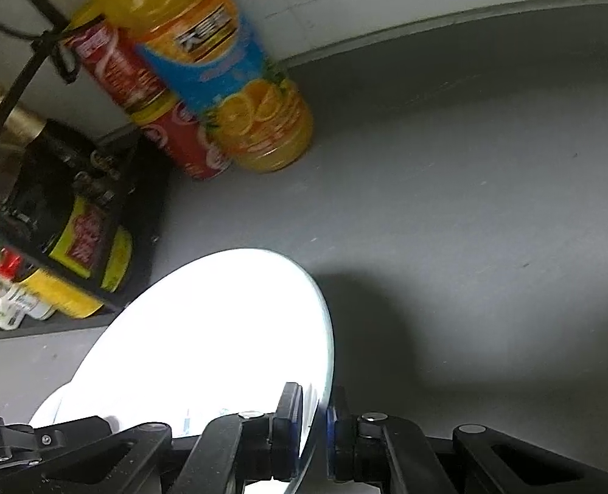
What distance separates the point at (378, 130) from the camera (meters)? 0.350 meters
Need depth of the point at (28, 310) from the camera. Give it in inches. 15.7 inches
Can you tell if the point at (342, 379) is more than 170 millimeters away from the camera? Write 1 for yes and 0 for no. 1
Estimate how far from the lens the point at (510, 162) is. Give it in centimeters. 28.6 centimeters
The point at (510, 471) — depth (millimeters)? 64 millimeters
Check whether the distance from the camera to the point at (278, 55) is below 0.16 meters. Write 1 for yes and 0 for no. 0
